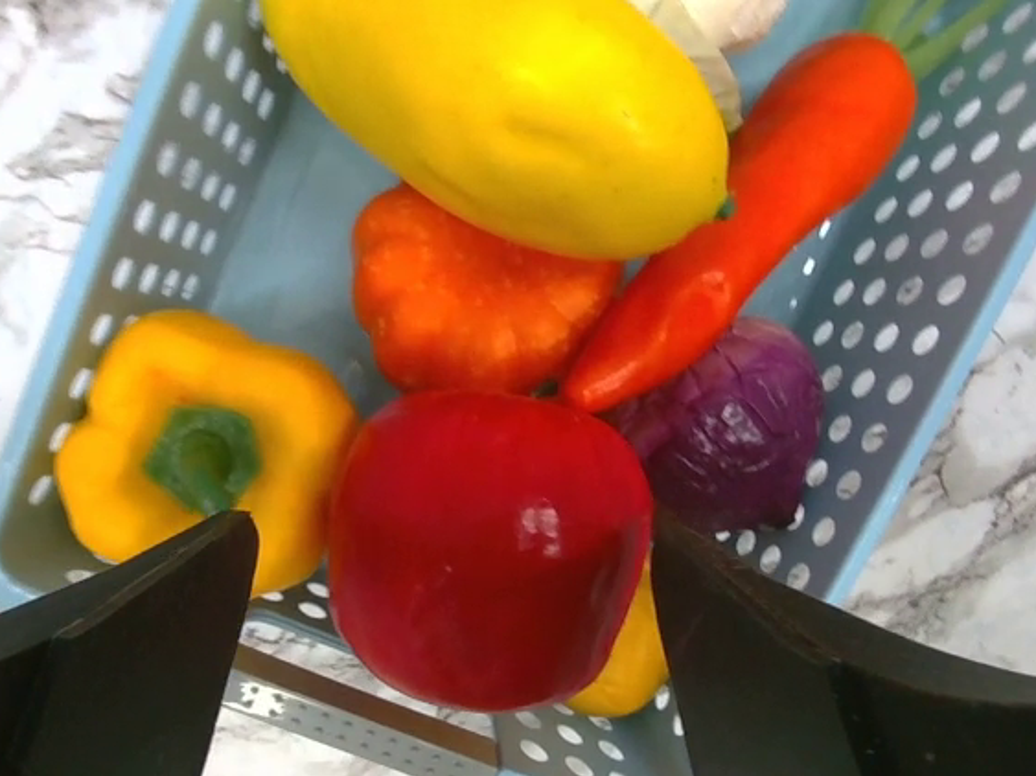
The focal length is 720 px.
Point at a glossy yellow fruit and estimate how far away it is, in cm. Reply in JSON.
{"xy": [552, 120], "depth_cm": 13.4}
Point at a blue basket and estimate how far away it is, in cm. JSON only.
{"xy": [234, 194], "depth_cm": 22.2}
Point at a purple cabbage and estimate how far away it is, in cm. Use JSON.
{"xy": [724, 440], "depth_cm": 19.1}
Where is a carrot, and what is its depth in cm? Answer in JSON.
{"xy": [827, 124], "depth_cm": 19.4}
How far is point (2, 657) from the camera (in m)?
0.075
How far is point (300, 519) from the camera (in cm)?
18.3
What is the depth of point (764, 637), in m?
0.092
